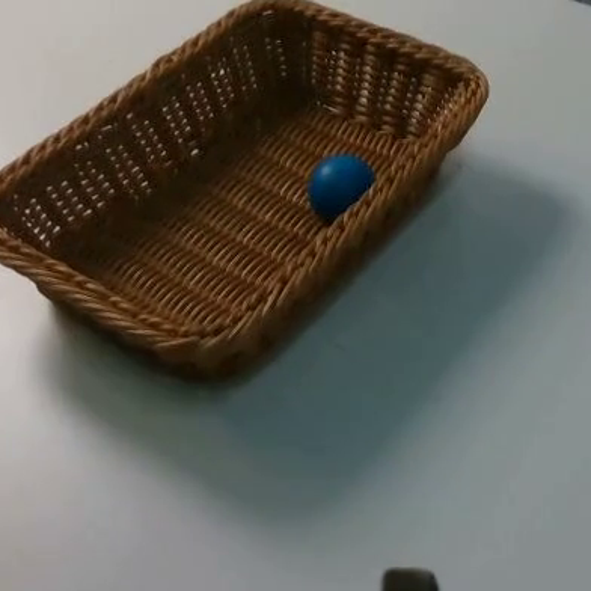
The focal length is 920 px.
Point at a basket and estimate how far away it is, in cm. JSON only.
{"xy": [231, 181], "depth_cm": 61.3}
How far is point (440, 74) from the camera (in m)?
0.60
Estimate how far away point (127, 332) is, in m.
0.46
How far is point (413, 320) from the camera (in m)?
0.54
